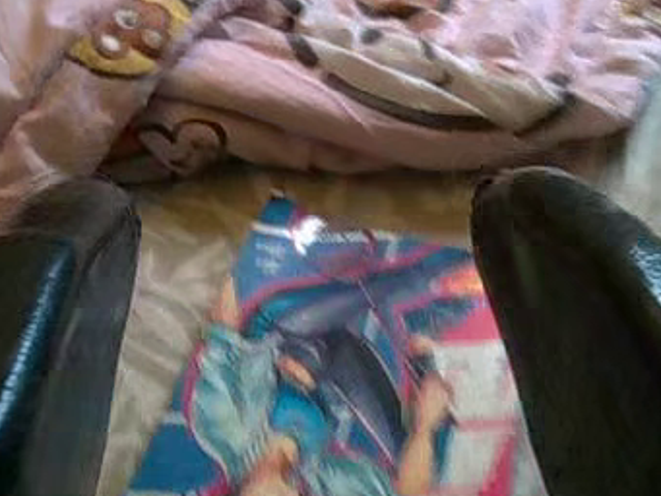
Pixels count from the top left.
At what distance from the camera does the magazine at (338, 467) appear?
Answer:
29.4 centimeters.
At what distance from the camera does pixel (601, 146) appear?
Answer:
45.0 centimeters.
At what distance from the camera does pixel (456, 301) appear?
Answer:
35.3 centimeters.
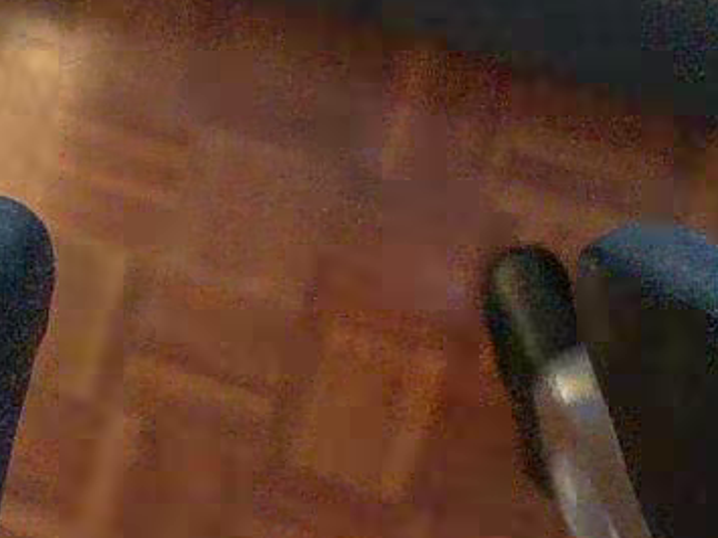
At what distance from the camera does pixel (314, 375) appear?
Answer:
66.7 centimeters.
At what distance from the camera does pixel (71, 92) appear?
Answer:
64.5 centimeters.
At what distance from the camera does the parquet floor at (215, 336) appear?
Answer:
66.2 centimeters.
